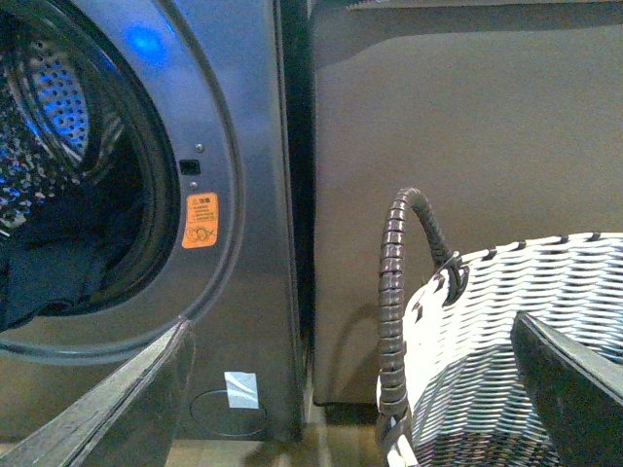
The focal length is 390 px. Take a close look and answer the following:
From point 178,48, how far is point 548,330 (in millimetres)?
322

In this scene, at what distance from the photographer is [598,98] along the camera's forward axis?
0.324 meters

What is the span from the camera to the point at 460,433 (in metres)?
0.451

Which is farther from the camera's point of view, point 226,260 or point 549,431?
point 226,260

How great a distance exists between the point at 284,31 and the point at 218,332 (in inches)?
13.02

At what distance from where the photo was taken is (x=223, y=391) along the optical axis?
1.716 ft

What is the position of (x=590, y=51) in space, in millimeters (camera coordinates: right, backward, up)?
(223, -307, 150)

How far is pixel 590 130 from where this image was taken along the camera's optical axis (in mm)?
338

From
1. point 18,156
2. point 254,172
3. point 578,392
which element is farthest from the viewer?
point 18,156

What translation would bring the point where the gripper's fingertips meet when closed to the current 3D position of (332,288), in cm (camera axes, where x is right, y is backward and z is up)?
(1.6, -35.7, -3.7)

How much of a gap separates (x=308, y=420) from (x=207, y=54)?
54.0cm

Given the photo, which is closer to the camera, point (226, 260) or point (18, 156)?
point (226, 260)

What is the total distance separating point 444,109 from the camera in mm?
336

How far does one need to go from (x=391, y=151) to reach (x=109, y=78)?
25.6 centimetres

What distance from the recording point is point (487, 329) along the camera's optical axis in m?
0.359

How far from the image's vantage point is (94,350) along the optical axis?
49.6cm

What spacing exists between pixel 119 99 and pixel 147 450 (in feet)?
1.103

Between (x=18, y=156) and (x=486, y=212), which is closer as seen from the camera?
(x=486, y=212)

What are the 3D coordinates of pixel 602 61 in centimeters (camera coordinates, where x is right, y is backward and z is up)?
(23.5, -31.1, 14.3)

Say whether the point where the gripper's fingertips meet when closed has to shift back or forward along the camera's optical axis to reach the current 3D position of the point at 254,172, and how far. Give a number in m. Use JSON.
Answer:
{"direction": "forward", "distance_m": 0.259}

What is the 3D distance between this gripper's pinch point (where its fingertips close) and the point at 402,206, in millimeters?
116

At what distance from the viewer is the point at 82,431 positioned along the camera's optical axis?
6.3 cm

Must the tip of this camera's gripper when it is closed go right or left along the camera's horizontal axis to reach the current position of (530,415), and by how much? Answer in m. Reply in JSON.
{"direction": "right", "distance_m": 0.043}

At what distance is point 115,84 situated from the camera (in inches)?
13.01

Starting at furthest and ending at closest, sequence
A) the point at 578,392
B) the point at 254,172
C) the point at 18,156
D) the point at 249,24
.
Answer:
the point at 18,156, the point at 254,172, the point at 249,24, the point at 578,392

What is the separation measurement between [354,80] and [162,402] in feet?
1.017

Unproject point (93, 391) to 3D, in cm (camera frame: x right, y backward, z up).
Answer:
(-4.1, -7.2, -2.9)
